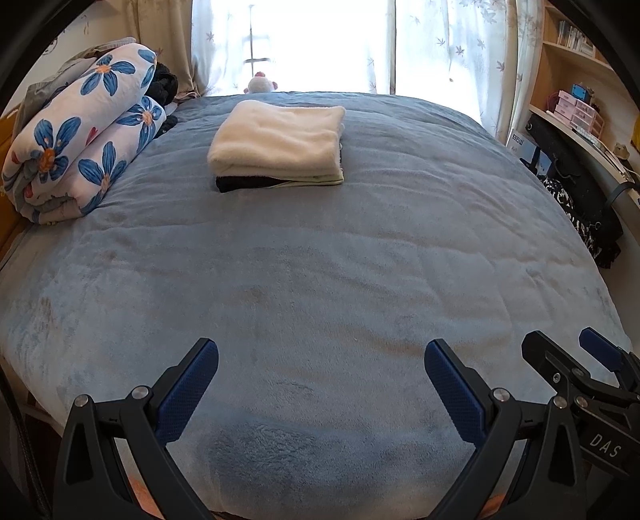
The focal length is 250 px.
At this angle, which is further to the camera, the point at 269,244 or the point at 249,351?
the point at 269,244

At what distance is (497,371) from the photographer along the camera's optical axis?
23.0 cm

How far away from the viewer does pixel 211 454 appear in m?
0.175

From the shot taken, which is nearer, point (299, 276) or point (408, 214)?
point (299, 276)

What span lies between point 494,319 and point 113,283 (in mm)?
580

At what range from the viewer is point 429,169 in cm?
52.3

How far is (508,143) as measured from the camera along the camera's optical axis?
977 mm

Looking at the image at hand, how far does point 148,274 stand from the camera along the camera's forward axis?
0.306 m

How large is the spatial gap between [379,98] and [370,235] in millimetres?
944

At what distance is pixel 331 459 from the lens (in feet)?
0.598

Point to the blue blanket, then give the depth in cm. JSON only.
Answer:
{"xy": [320, 280], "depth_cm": 32.4}

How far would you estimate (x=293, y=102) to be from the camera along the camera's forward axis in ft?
2.733

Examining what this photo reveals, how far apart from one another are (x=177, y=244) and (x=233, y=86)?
3.877 ft

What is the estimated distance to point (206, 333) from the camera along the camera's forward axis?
0.257 metres

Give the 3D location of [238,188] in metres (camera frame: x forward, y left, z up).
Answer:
(0.454, 0.161, 0.166)

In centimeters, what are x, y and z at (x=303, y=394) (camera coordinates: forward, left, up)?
(22.5, 1.6, -12.3)

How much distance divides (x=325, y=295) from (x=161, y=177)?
51.7cm

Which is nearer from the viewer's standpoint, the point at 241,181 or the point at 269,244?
the point at 269,244
